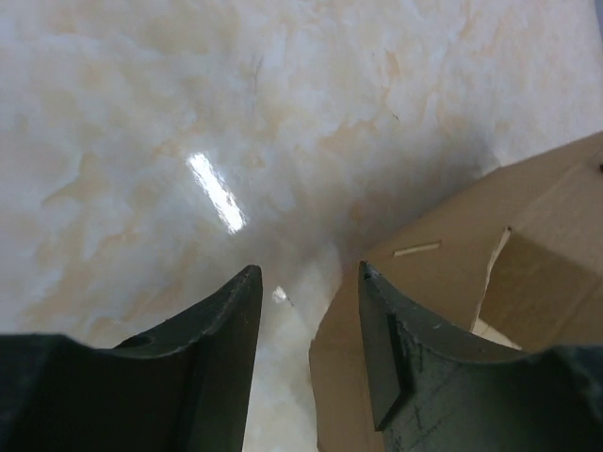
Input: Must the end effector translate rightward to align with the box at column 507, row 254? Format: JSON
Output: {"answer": true}
